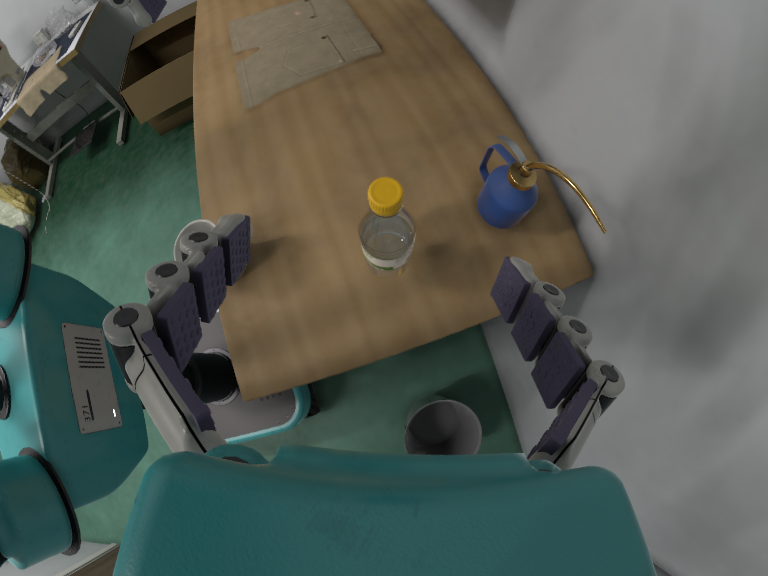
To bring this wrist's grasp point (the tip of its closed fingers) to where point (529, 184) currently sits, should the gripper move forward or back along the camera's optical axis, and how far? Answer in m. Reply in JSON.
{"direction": "forward", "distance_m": 0.244}

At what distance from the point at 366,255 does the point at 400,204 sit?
0.123 metres

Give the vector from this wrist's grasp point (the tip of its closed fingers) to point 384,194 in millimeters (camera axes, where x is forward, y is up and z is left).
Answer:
(130, 65, -3)

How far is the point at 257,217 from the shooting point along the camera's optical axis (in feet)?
1.673

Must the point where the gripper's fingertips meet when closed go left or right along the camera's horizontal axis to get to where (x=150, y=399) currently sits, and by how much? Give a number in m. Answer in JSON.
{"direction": "left", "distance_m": 0.051}

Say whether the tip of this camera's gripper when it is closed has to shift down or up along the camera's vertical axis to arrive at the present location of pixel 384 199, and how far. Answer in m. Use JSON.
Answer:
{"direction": "up", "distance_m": 0.061}

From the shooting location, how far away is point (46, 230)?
4.656ft

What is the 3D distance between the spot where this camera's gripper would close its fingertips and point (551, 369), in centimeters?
8.7

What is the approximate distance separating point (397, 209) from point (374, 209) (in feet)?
0.066

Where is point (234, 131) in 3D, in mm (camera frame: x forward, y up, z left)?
(547, 297, 284)

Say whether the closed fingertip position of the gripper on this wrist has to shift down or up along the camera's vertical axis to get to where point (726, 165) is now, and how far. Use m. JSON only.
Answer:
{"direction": "up", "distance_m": 0.105}

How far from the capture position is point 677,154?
0.248 metres

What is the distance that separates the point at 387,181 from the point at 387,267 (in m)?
0.144

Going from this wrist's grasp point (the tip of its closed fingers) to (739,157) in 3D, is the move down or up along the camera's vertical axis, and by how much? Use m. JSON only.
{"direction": "up", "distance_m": 0.108}

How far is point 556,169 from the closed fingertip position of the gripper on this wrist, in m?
0.294

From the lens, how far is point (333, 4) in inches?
24.21

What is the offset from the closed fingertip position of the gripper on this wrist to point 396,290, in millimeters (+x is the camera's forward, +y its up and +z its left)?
(334, -18, -20)

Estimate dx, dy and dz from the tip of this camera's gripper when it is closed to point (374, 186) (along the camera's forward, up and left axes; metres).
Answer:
(0.132, 0.073, 0.006)

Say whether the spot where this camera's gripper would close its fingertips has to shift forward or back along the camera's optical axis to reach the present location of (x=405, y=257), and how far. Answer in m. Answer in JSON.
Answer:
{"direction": "forward", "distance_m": 0.245}

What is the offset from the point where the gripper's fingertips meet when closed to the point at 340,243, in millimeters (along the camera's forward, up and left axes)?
(349, 52, 63)
